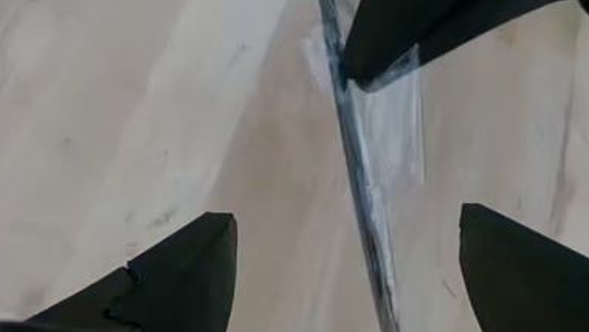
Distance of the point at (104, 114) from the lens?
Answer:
Around 23.6 cm.
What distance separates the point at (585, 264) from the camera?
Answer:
Around 7.7 cm.
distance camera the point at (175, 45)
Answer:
Around 25.1 cm.
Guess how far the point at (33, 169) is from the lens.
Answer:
Around 22.3 cm.
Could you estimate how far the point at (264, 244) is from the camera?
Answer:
Around 24.5 cm.
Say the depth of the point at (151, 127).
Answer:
Around 24.1 cm.
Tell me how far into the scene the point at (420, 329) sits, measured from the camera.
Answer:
Around 25.9 cm.
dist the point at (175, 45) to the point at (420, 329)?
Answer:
Around 19.0 cm.
